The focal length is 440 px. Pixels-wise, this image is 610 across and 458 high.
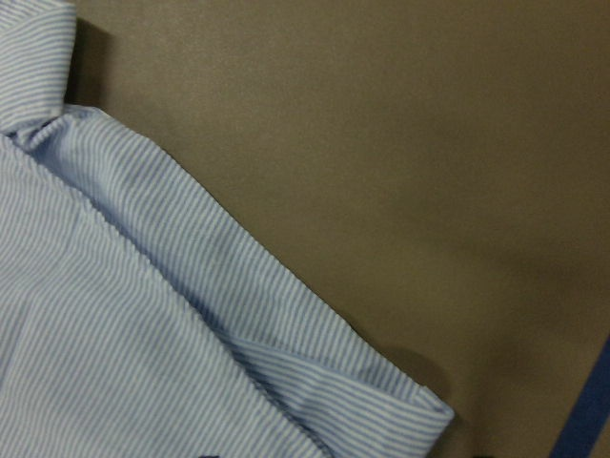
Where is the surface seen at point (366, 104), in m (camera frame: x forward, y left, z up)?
(0.161, -0.022, 0.045)

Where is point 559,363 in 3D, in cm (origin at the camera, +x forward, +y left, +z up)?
(14.2, -8.2, -4.4)

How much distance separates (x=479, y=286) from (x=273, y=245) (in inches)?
2.94

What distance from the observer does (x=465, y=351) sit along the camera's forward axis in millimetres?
149

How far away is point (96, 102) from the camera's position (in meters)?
0.189

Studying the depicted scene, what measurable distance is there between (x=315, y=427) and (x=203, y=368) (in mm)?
46

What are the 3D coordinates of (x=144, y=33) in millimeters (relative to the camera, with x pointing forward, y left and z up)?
(185, 68, 81)

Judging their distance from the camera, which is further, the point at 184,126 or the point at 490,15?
the point at 184,126

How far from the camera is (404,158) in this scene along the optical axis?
0.514 feet

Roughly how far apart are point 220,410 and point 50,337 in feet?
0.256

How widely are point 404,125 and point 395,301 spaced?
63mm

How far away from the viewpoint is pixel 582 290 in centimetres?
14.1

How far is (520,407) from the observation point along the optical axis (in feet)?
0.473

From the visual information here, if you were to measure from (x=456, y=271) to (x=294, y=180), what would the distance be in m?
0.066

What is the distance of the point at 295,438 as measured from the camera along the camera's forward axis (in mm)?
153

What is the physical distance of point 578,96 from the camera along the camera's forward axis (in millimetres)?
144

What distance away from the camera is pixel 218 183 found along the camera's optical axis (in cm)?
17.4

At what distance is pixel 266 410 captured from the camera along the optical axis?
0.156 m

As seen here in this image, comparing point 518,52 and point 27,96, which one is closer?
point 518,52

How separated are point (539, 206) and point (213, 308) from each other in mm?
120
